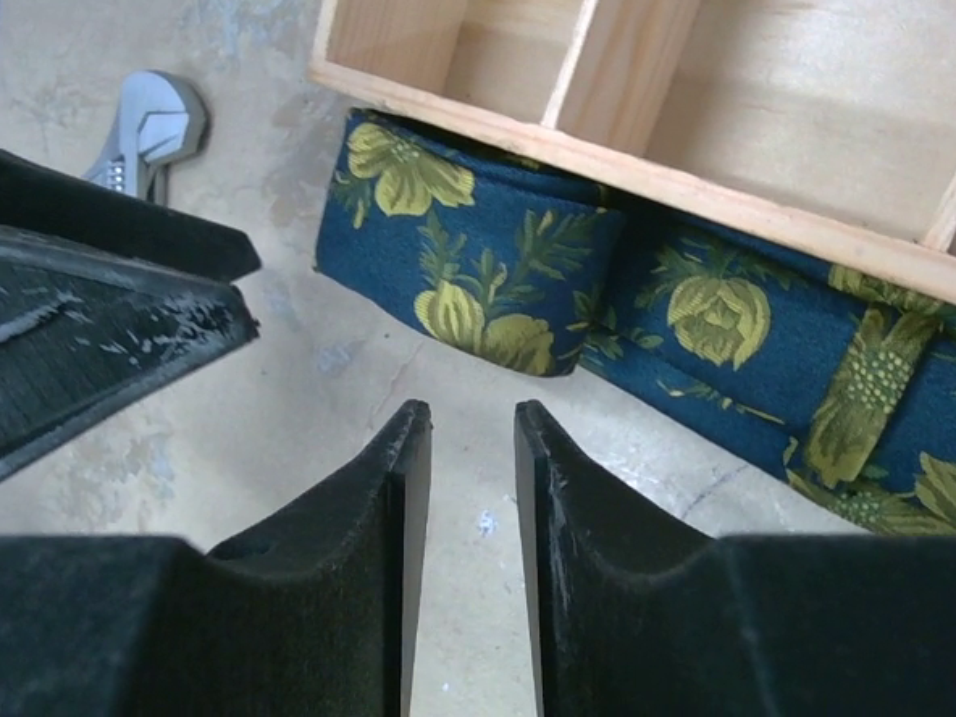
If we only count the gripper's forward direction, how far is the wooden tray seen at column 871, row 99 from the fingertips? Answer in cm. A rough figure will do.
6 centimeters
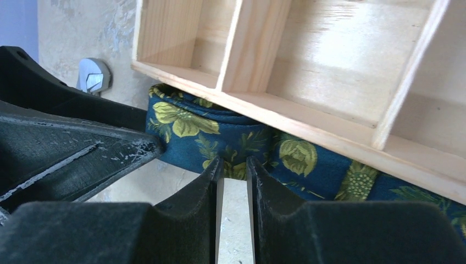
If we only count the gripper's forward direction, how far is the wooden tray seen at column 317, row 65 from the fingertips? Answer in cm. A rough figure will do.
4 centimeters
